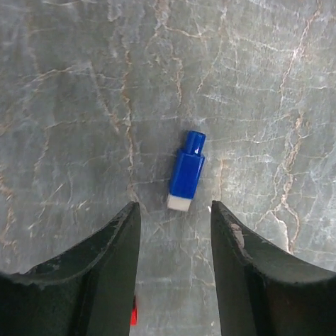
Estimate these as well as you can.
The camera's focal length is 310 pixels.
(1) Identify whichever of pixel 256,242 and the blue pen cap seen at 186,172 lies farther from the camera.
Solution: The blue pen cap seen at 186,172
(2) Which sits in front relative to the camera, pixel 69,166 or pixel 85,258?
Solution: Pixel 85,258
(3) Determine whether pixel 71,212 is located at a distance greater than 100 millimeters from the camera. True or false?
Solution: True
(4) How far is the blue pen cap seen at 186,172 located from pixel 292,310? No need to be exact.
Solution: Around 106 millimeters
